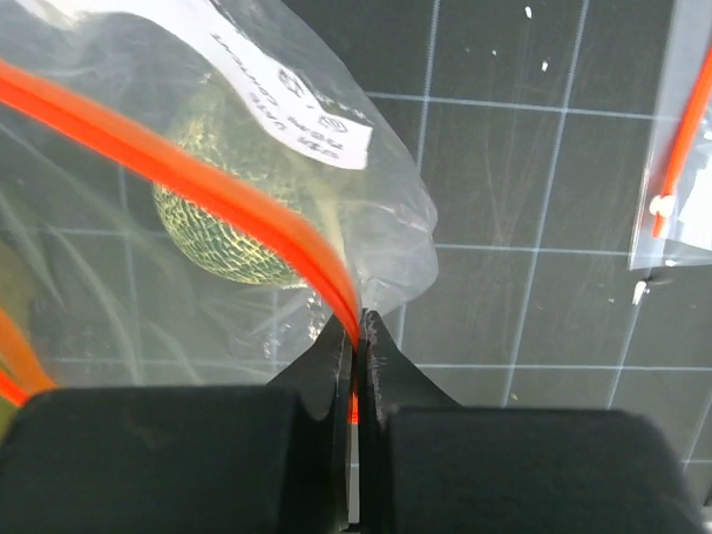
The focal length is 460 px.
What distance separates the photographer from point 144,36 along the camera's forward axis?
0.300m

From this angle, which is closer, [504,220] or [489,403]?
[504,220]

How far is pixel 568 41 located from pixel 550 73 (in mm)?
23

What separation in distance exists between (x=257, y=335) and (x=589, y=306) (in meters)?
0.283

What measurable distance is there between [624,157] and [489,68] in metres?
0.130

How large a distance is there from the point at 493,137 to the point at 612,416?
0.332 m

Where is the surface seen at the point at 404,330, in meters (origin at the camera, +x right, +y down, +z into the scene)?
(0.040, 0.053, 0.385)

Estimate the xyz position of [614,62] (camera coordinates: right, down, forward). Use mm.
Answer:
(187, -148, 325)

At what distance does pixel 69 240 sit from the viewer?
33.9cm

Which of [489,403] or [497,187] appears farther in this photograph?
[489,403]

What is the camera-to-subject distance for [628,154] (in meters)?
0.348

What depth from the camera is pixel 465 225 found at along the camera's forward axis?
1.177ft

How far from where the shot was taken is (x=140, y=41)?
0.986 feet

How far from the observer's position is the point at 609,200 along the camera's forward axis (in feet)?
1.179

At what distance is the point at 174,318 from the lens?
1.202 ft

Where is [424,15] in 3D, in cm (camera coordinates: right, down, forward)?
(4.6, -17.0, 30.6)

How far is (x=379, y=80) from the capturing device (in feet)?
1.043

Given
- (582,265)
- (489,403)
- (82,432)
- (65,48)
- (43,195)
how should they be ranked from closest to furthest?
(82,432)
(65,48)
(43,195)
(582,265)
(489,403)

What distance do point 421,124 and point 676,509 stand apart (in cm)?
32.4

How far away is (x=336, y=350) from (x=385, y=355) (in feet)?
0.037

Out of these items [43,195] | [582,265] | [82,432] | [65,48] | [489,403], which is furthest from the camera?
[489,403]

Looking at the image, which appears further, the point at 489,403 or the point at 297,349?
the point at 489,403

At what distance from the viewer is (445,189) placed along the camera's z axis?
348 mm
